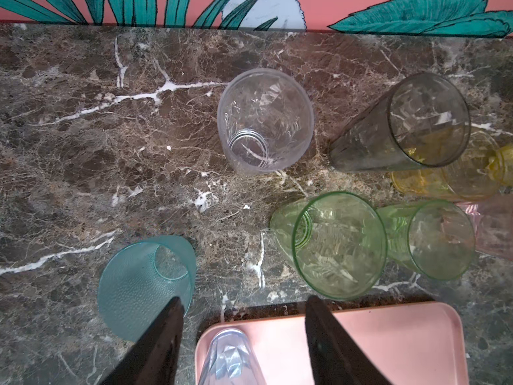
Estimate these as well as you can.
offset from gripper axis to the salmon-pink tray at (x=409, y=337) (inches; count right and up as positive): +9.7, -9.7
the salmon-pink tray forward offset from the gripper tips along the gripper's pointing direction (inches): 5.0
